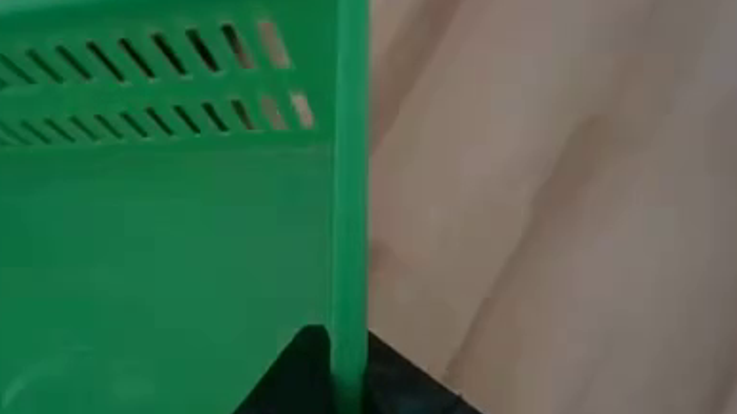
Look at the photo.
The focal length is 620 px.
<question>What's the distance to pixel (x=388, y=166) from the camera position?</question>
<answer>0.434m.</answer>
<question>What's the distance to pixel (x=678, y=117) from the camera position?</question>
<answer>0.422m.</answer>
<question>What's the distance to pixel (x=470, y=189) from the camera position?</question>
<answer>0.423m.</answer>
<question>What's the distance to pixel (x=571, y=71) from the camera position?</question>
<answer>0.440m.</answer>
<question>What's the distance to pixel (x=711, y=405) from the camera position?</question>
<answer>0.371m.</answer>
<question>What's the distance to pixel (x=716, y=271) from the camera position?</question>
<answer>0.392m.</answer>
